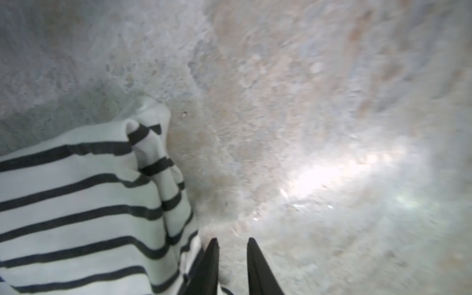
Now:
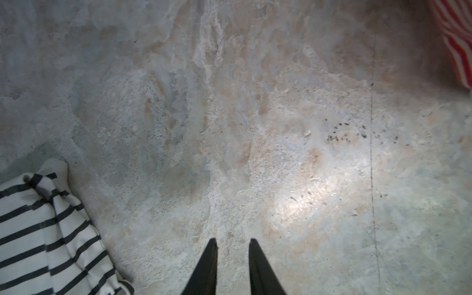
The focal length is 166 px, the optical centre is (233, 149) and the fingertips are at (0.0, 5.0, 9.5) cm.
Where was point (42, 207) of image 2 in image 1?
[148, 185]
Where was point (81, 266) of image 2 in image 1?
[184, 270]
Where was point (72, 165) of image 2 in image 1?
[177, 116]
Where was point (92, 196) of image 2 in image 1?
[200, 170]
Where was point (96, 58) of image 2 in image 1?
out of view
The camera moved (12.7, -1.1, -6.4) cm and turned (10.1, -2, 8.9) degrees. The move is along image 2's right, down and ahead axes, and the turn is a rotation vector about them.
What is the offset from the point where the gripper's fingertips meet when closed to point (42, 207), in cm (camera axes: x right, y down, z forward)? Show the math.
In image 1: (148, 185)
Lens distortion: small
Without the rotation = (148, 185) rotated by (-10.1, 2, -8.9) degrees = (159, 229)
Disparity in x = 159 - 42 = 117 px
Pixels from centre = 159 - 233 = -74 px
Depth = (focal length * move right - pixels from centre * move ahead) / disparity = (166 * 12.7 - (-74) * (-6.4)) / 117 = (2108.2 - 473.6) / 117 = 1634.6 / 117 = 14.0 cm
Right of the camera ≈ -16.3 cm
Down from the camera ≈ 4.5 cm
Offset = (right, down, depth) - fingertips = (-16.3, 4.5, 14.0) - (0.0, 5.0, 9.5) = (-16.3, -0.5, 4.5) cm
Is that point where the fingertips would close? no
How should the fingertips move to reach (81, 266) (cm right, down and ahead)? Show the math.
In image 1: (184, 270)
Lens distortion: small
Without the rotation = (184, 270) rotated by (-10.1, 2, -8.9) degrees = (207, 328)
Disparity in x = 207 - 81 = 126 px
Pixels from centre = 207 - 233 = -26 px
Depth = (focal length * move right - pixels from centre * move ahead) / disparity = (166 * 12.7 - (-26) * (-6.4)) / 126 = (2108.2 - 166.4) / 126 = 1941.8 / 126 = 15.4 cm
Right of the camera ≈ -14.2 cm
Down from the camera ≈ 10.2 cm
Offset = (right, down, depth) - fingertips = (-14.2, 10.2, 15.4) - (0.0, 5.0, 9.5) = (-14.2, 5.2, 5.9) cm
Is that point where the fingertips would close? no
